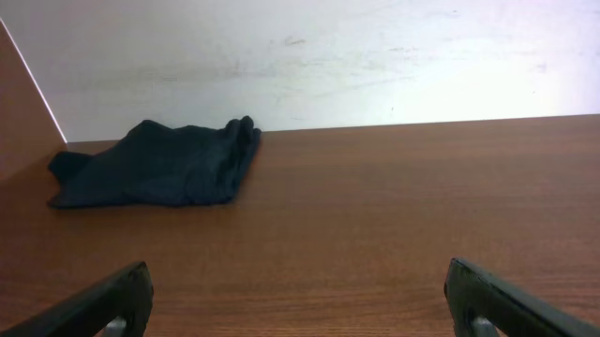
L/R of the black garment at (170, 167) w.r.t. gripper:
Left.
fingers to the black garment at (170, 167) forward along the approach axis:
36.4 centimeters.
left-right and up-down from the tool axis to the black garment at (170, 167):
Left by 20.9 centimeters, down by 13.8 centimeters.
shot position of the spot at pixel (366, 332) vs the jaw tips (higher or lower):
Lower.
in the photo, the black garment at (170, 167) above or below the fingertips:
Above.
